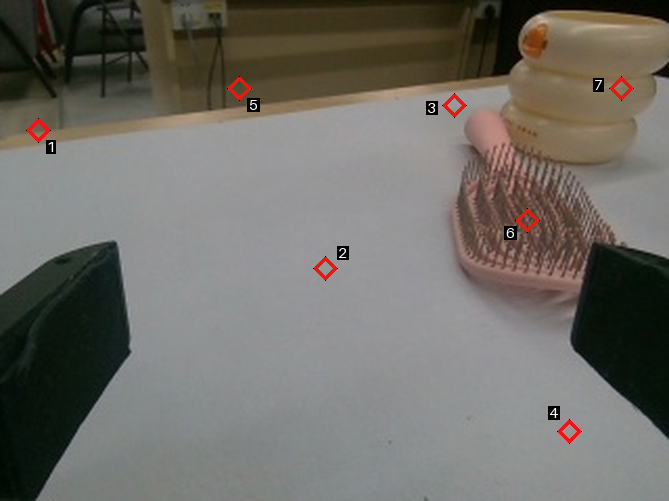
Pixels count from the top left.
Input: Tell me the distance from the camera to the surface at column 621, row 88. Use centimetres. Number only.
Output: 33.3
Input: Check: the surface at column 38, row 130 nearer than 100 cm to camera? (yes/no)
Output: No
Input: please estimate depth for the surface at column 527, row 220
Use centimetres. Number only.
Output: 26.9
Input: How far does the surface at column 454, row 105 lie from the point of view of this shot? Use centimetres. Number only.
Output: 49.5
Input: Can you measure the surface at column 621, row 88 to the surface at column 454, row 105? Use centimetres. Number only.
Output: 18.3
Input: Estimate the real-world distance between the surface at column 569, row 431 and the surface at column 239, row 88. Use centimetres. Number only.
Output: 156.5
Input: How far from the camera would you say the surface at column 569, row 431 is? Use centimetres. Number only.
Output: 16.6
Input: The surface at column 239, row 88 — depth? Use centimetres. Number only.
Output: 154.2
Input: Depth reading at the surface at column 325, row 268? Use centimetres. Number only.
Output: 23.8
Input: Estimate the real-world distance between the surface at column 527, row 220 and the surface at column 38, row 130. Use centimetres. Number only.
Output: 264.1
